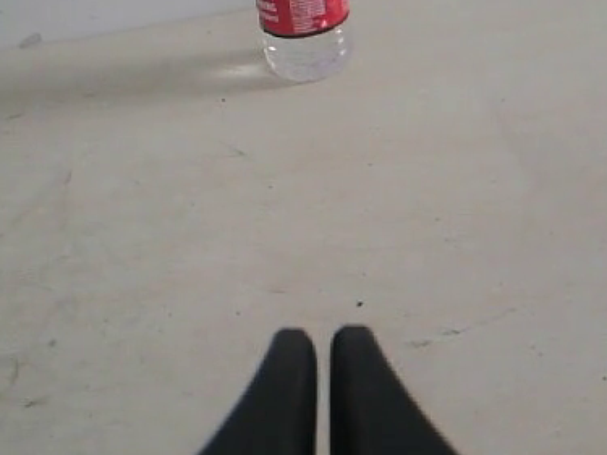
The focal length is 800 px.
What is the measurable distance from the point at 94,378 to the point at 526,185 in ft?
0.786

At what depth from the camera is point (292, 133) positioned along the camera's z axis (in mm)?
509

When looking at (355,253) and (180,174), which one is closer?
(355,253)

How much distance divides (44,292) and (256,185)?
130 mm

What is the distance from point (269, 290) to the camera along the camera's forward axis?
0.399 metres

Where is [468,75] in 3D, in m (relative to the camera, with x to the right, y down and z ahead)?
(0.111, -0.102, 0.529)

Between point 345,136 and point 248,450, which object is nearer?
point 248,450

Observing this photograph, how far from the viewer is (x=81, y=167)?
52.1 cm

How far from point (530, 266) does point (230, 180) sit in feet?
0.618

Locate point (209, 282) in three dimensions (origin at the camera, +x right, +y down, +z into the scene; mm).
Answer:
(-48, 28, 411)

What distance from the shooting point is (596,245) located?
383mm

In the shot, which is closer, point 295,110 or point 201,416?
point 201,416

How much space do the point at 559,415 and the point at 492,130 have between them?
0.206 m

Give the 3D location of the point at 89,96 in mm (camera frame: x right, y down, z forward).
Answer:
(-160, -98, 598)

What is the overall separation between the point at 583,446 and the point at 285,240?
18.4 centimetres

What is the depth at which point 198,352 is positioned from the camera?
37.5cm

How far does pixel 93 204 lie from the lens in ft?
1.594

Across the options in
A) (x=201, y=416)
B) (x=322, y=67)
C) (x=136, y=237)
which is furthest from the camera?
(x=322, y=67)

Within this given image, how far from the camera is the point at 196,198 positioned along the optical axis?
47.2 cm

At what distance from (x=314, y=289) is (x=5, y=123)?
12.27 inches

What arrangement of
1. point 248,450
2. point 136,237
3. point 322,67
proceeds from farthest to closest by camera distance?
point 322,67
point 136,237
point 248,450

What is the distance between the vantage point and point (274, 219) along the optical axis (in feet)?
1.451

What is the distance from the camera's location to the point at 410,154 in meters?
0.469
